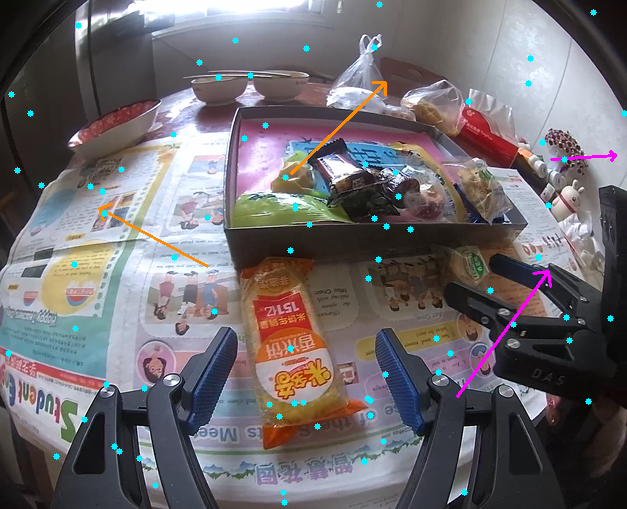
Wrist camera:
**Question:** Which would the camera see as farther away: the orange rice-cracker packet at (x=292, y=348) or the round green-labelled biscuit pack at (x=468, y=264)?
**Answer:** the round green-labelled biscuit pack

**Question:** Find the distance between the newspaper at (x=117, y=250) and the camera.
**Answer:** 151 mm

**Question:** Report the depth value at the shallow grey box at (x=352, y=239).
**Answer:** 148 mm

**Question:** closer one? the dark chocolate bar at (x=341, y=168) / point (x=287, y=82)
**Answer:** the dark chocolate bar at (x=341, y=168)

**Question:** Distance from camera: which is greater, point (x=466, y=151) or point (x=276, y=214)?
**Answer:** point (x=466, y=151)

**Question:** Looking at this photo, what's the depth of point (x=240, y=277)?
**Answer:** 145 mm

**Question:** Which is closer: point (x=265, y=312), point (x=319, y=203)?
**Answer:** point (x=265, y=312)

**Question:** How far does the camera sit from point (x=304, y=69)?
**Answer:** 947 mm

